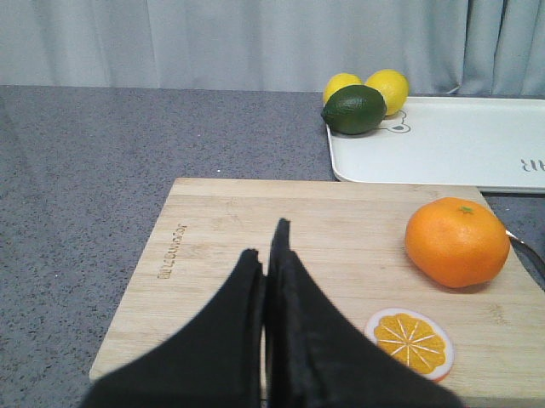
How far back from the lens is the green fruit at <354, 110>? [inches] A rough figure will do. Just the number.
22
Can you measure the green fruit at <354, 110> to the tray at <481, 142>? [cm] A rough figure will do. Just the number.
18
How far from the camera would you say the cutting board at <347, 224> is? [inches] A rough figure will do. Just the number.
16
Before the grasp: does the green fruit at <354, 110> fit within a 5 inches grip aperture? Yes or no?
Yes.
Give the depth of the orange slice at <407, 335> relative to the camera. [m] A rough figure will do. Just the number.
0.29
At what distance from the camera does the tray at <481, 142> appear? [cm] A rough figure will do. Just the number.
58
